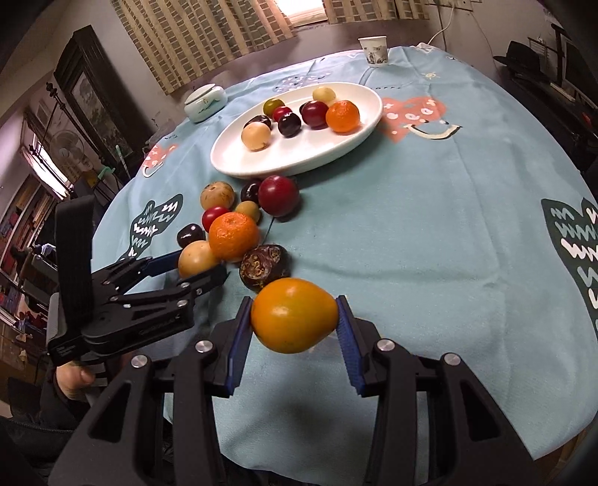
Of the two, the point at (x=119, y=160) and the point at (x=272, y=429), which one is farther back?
I'd go with the point at (x=119, y=160).

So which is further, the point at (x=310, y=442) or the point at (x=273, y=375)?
The farther one is the point at (x=273, y=375).

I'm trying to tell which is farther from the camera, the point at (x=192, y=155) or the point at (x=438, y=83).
I'd go with the point at (x=192, y=155).

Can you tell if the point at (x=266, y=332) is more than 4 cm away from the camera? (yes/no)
yes

